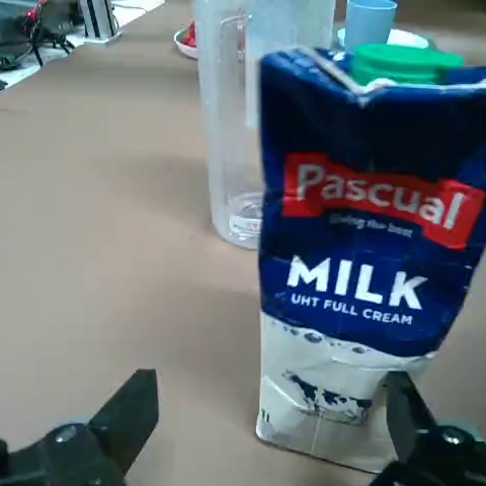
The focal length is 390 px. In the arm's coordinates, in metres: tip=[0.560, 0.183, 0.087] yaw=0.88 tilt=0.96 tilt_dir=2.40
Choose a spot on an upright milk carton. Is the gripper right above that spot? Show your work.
Upright milk carton: pixel (365, 252)
Going straight down, the gripper lands at: (273, 431)
Offset right in the picture ≈ 0.026 m
Offset up in the picture ≈ 0.009 m
Picture right, in the arm's axes = (cos(yaw), sin(yaw)) = (cos(0.88), sin(0.88)) = (0.637, 0.771)
Picture up, in the arm's axes = (-sin(yaw), cos(yaw)) = (-0.771, 0.637)
Move = offset right * picture right + offset up * picture up = 0.026 * (0.637, 0.771) + 0.009 * (-0.771, 0.637) = (0.010, 0.026) m
New position = tip + move = (0.560, 0.183) + (0.010, 0.026) = (0.570, 0.209) m
Length of the move = sqrt(0.010^2 + 0.026^2) = 0.028 m
Lined up (within 0.02 m)? 0.028 >= 0.02, so no
